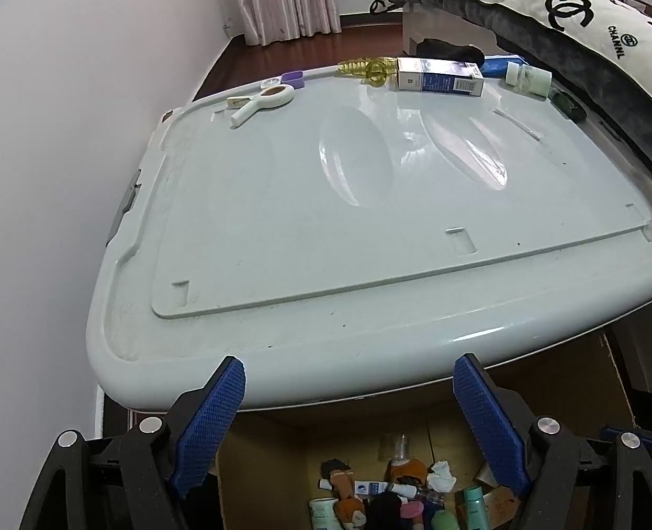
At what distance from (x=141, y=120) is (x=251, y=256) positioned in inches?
30.79

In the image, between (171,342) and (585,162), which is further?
(585,162)

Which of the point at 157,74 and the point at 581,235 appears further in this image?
the point at 157,74

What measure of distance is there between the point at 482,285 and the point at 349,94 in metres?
0.304

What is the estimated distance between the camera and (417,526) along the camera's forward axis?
335 mm

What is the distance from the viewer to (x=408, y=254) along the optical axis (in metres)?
0.231

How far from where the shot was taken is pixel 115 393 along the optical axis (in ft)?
0.648

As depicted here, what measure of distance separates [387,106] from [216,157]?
0.211m

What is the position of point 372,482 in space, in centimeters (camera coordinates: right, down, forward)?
(6.5, 33.0, 40.5)

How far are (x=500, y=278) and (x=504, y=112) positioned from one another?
0.258 metres

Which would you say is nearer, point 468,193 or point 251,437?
point 468,193

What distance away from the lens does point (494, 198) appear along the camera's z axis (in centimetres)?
25.2

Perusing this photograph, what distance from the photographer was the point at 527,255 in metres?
0.214

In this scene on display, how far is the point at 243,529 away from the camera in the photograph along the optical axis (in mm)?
193

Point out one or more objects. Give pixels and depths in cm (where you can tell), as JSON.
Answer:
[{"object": "white clip", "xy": [261, 102], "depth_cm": 37.5}, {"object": "blue-and-white carton", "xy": [440, 77], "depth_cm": 34.5}, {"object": "white wall", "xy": [35, 147]}, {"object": "box", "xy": [265, 487], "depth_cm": 27.0}, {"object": "white plastic lid", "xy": [348, 211], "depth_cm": 26.4}, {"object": "white bottle", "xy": [527, 79], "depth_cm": 33.3}]

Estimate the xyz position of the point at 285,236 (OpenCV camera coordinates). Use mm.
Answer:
(-33, -23, 257)

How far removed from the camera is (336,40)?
1.551 metres

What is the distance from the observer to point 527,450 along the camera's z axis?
58mm
